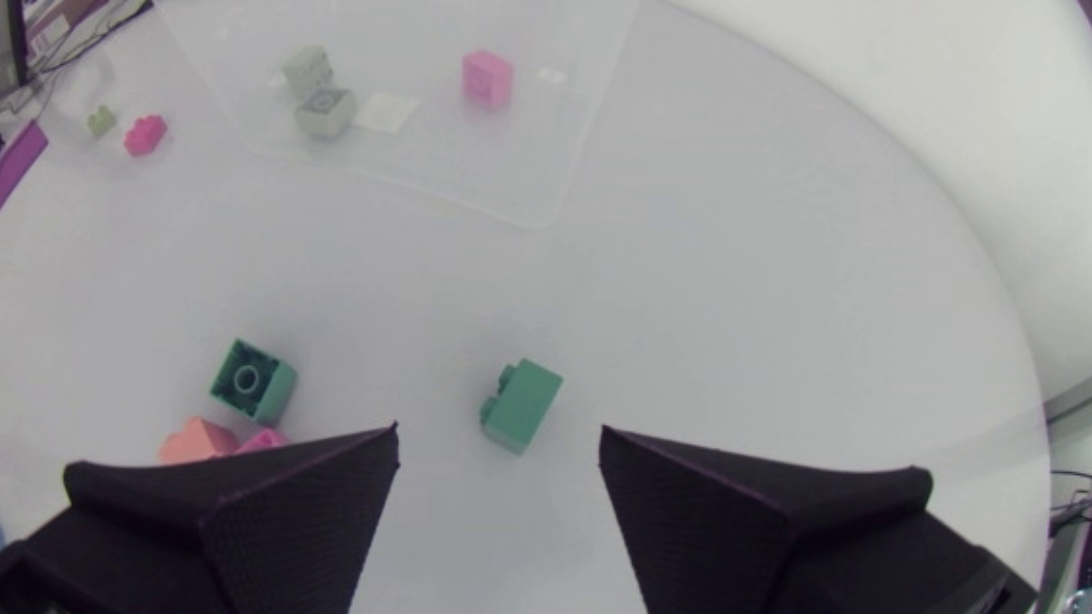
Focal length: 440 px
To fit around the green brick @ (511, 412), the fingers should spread 0.02 m.
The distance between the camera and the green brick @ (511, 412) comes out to 0.17 m.
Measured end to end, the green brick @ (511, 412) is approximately 0.03 m.
